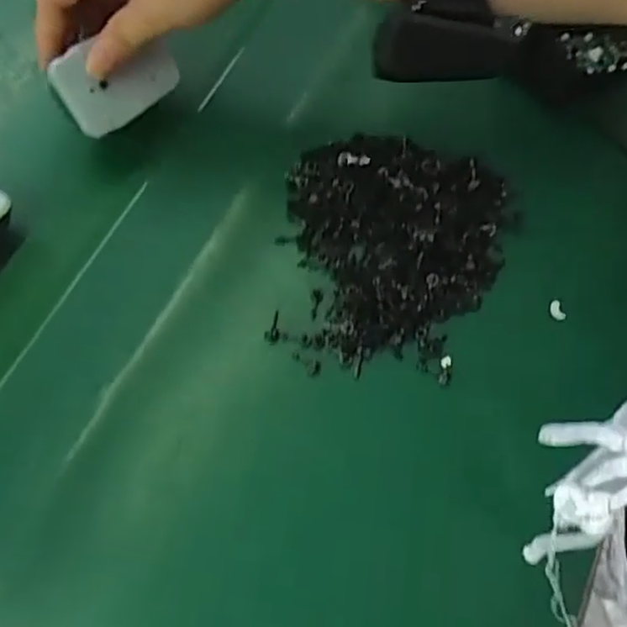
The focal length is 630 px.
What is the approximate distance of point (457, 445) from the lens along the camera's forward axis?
321 millimetres

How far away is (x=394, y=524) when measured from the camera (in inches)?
12.45

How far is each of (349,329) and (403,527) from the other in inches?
4.09

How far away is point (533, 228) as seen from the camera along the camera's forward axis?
0.367 m

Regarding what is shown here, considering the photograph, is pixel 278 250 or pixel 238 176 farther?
pixel 238 176

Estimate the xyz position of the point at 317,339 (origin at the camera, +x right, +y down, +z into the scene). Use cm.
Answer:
(0.2, 1.3, 33.0)

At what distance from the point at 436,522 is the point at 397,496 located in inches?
0.90

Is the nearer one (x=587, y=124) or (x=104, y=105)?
(x=104, y=105)

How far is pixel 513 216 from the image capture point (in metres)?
0.370

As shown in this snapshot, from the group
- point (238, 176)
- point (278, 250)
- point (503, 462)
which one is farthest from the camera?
point (238, 176)

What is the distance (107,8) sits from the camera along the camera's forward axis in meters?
0.339

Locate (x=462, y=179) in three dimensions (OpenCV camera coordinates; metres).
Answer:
(0.088, -0.079, 0.369)

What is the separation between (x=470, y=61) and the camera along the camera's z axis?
32.3 centimetres

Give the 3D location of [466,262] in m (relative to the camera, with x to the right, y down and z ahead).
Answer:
(0.085, -0.028, 0.347)

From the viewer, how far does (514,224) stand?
1.207ft

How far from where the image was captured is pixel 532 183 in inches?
14.76

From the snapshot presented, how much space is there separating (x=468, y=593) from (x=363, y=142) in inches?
9.99

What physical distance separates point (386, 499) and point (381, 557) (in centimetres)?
2.8

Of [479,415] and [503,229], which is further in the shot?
[503,229]

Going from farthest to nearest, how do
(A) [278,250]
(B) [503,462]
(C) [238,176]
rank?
1. (C) [238,176]
2. (A) [278,250]
3. (B) [503,462]

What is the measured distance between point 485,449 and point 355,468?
6.7 cm

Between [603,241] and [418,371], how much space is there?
0.451 feet

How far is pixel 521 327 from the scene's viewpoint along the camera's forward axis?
1.138ft
